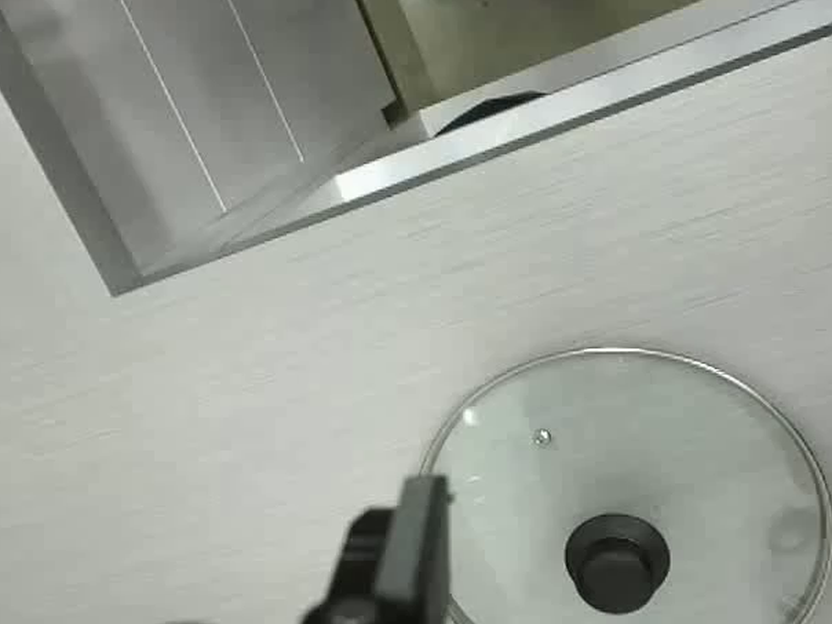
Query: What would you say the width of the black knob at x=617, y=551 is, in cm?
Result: Somewhere near 5.4 centimetres.
